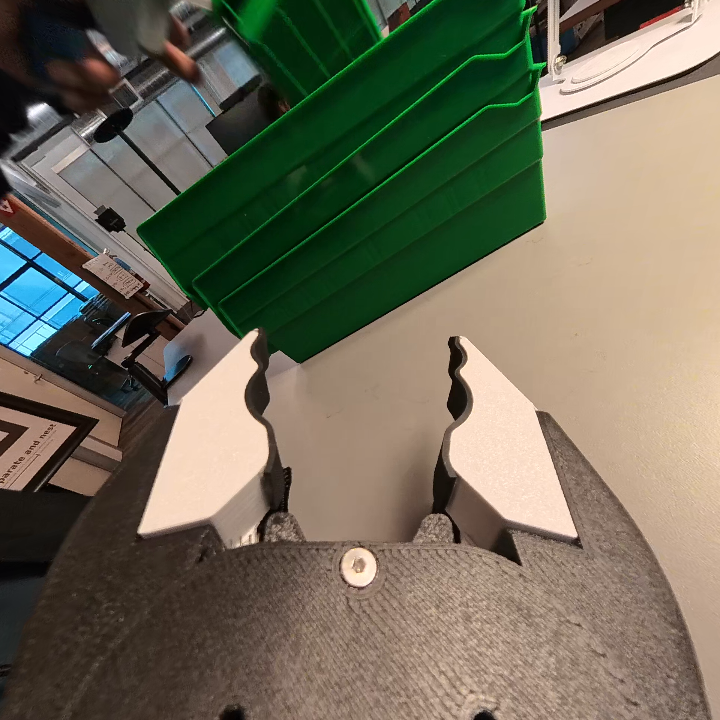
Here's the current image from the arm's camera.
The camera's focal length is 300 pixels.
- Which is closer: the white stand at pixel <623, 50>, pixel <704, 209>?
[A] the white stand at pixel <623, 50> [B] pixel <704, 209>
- B
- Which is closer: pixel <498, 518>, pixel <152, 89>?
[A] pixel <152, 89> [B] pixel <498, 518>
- B
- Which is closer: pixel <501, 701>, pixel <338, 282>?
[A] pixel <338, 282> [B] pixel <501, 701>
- B
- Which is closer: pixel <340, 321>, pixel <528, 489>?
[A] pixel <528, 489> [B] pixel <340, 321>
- A
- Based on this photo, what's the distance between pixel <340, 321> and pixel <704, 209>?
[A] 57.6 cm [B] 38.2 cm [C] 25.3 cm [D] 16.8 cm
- C
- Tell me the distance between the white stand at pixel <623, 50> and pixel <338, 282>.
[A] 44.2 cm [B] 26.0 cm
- A
